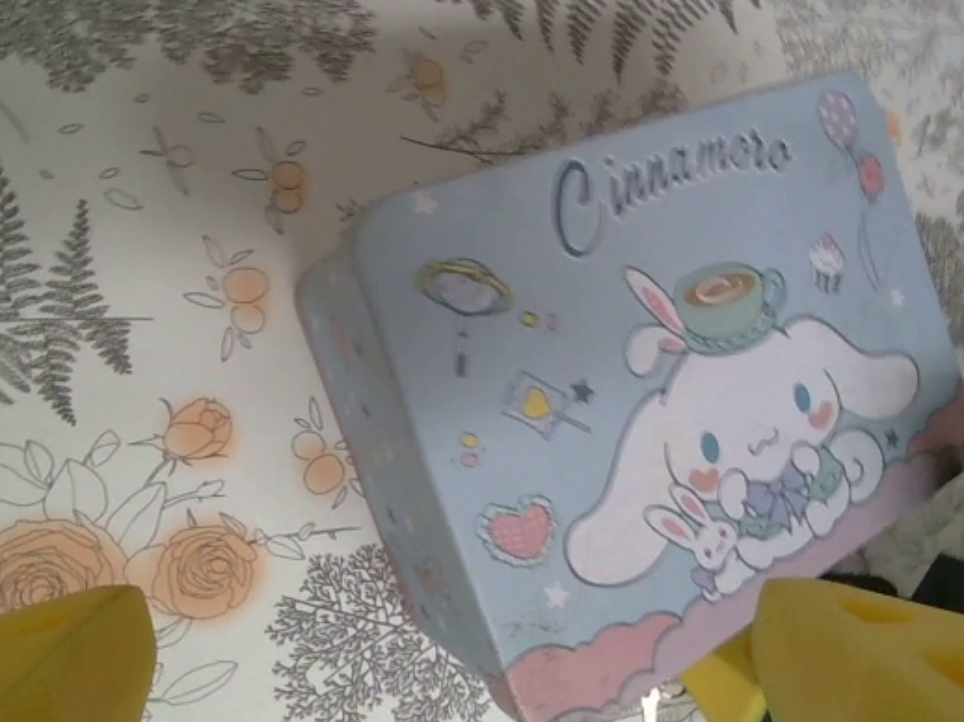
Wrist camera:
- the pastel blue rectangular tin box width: 127 mm
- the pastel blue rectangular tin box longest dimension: 183 mm
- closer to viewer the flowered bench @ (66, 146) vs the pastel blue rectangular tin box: the pastel blue rectangular tin box
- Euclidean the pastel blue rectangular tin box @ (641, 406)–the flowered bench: 170 mm
